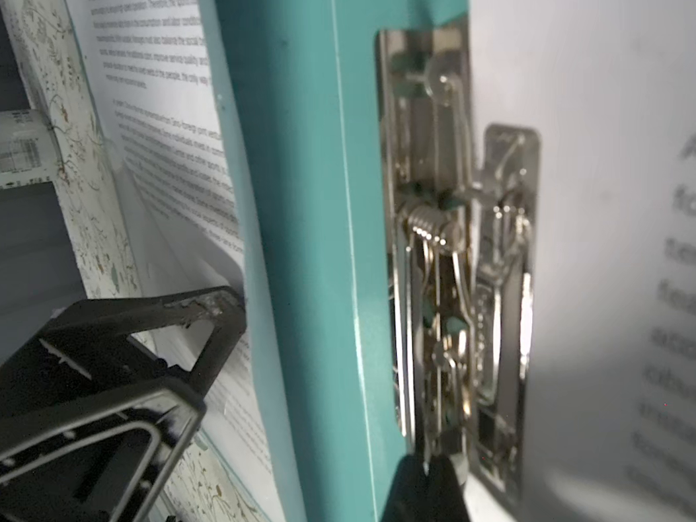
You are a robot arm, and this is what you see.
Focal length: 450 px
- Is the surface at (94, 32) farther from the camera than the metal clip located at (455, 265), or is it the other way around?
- the surface at (94, 32)
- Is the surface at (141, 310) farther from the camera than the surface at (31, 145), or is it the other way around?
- the surface at (31, 145)
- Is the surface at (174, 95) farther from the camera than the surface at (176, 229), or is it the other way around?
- the surface at (176, 229)
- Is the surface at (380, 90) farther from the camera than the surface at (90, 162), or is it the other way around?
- the surface at (90, 162)
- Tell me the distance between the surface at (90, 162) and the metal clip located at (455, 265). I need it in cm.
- 32.6 cm
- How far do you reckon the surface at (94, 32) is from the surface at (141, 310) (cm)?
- 13.7 cm
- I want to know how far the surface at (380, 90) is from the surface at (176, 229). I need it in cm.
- 17.1 cm
